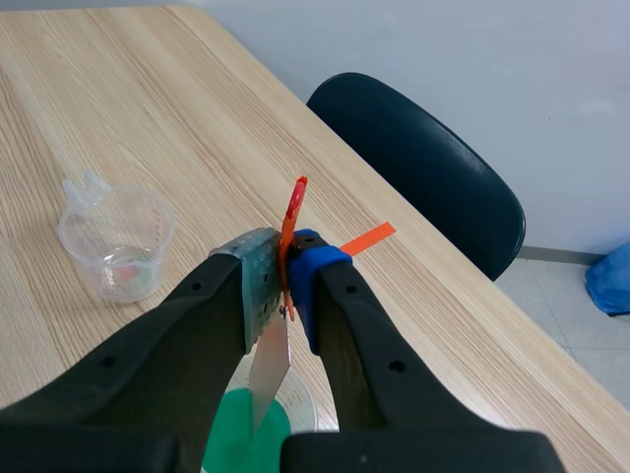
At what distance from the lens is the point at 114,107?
547 mm

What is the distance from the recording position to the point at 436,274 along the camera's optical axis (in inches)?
20.12

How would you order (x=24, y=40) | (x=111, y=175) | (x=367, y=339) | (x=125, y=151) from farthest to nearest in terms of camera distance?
(x=24, y=40), (x=125, y=151), (x=111, y=175), (x=367, y=339)

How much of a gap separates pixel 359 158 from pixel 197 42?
0.39m

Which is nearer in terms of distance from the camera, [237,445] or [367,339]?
[367,339]

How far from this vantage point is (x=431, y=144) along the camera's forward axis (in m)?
0.60

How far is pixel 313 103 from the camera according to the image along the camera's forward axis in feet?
2.24

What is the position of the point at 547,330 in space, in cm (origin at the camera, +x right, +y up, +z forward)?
(85.9, -36.5, 144.5)

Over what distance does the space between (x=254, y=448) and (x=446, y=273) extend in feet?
1.07

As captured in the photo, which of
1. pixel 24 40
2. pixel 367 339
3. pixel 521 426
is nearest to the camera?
pixel 367 339

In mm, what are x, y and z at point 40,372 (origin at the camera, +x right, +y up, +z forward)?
(-238, -118, 323)

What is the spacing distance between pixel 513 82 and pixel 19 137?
104.0cm

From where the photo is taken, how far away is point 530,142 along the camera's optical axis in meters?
1.14

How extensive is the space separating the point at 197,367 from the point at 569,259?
193.6 centimetres

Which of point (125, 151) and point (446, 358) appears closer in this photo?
point (446, 358)

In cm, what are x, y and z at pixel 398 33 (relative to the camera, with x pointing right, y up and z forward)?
(17.4, 45.5, 86.5)

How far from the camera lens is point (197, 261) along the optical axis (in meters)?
0.43

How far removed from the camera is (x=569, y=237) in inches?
60.82

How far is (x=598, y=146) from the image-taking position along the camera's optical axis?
1.17 meters

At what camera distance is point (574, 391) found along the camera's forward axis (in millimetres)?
452

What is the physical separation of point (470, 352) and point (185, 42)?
695mm

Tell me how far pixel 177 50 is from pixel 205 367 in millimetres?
727

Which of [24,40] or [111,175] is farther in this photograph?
[24,40]
